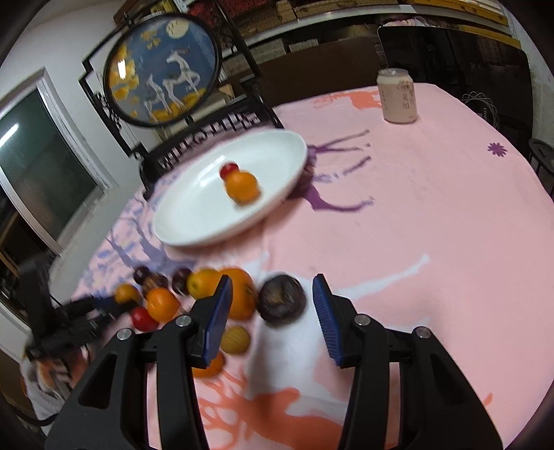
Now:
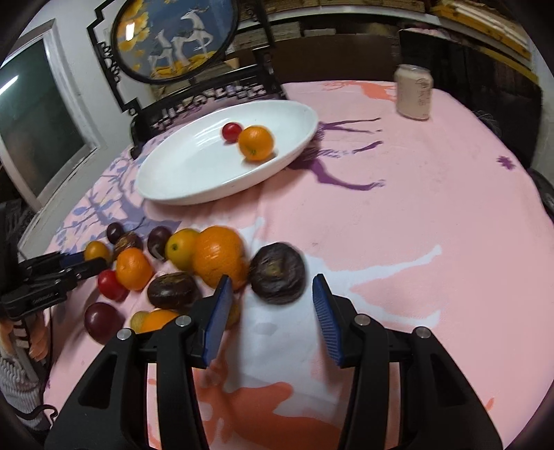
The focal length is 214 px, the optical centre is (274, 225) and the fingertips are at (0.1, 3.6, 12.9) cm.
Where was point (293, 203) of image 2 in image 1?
[292, 234]
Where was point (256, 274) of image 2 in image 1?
[262, 302]
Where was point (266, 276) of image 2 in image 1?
[270, 303]
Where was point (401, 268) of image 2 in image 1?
[391, 281]
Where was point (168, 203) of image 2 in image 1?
[184, 245]
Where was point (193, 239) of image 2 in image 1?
[209, 277]
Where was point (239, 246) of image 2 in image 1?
[248, 280]
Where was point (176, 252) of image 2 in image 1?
[196, 290]
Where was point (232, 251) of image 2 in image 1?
[242, 285]
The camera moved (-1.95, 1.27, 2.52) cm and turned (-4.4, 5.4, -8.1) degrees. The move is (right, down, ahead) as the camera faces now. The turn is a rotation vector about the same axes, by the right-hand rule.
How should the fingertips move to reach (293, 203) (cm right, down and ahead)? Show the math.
Match in image 1: (292, 234)
Lens distortion: small
With the camera's turn undone = (292, 234) rotated by (4.4, -5.4, 8.1) degrees = (272, 219)
Disparity in x = 272 - 293 = -21 px
Pixels from centre = 272 - 274 = -2 px
Depth = (focal length * move right - pixels from centre * move ahead) / disparity = (214 * (-1.95) - (-2) * 2.52) / (-21) = (-417.3 - (-5.04)) / (-21) = -412.26 / (-21) = 19.6 cm
Right of the camera = (x - centre x) * depth / focal length = (293 - 274) * 19.6 / 214 = 1.7 cm
Down from the camera = (y - centre y) * depth / focal length = (203 - 225) * 19.6 / 214 = -2.0 cm
From the fingertips = (right, down, depth) - fingertips = (1.7, -2.0, 19.6) - (0.1, 3.6, 12.9) = (1.6, -5.6, 6.7) cm
Would the fingertips close on that exact spot? no
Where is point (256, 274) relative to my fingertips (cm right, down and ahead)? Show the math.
Match in image 1: (262, 302)
Lens distortion: small
With the camera's turn undone = (262, 302) rotated by (4.4, -5.4, 8.1) degrees = (233, 281)
Disparity in x = 233 - 256 = -23 px
Pixels from centre = 233 - 274 = -41 px
Depth = (focal length * move right - pixels from centre * move ahead) / disparity = (214 * (-1.95) - (-41) * 2.52) / (-23) = (-417.3 - (-103.32)) / (-23) = -313.98 / (-23) = 13.7 cm
Right of the camera = (x - centre x) * depth / focal length = (256 - 274) * 13.7 / 214 = -1.2 cm
Down from the camera = (y - centre y) * depth / focal length = (274 - 225) * 13.7 / 214 = 3.1 cm
From the fingertips = (right, down, depth) - fingertips = (-1.2, 3.1, 13.7) - (0.1, 3.6, 12.9) = (-1.3, -0.5, 0.8) cm
Would the fingertips close on that exact spot? maybe
